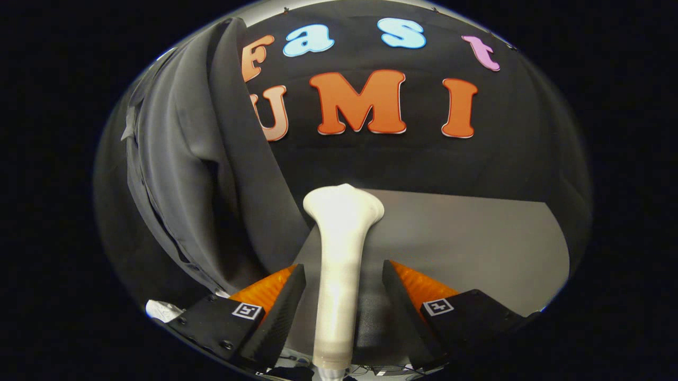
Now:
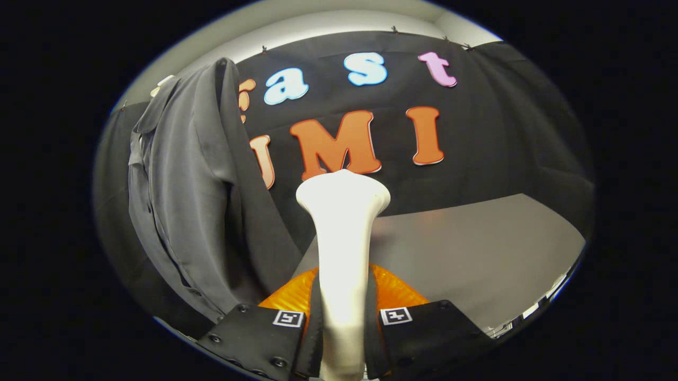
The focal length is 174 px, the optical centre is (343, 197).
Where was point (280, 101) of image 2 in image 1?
[301, 53]
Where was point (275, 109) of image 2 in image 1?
[294, 61]
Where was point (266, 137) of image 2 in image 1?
[282, 87]
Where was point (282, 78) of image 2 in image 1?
[304, 33]
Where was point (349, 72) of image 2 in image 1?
[383, 33]
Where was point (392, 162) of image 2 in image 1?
[419, 127]
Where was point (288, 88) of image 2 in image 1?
[311, 42]
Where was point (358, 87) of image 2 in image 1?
[392, 48]
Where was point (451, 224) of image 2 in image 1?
[473, 216]
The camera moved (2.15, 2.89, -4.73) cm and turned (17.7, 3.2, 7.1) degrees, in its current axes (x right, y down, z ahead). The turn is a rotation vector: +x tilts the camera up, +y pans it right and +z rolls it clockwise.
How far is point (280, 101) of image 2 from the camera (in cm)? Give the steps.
In image 1: (301, 53)
Lens distortion: too large to triangulate
Estimated depth ~ 70.9 cm
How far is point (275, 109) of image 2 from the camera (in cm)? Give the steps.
In image 1: (294, 61)
Lens distortion: too large to triangulate
Estimated depth ~ 72.6 cm
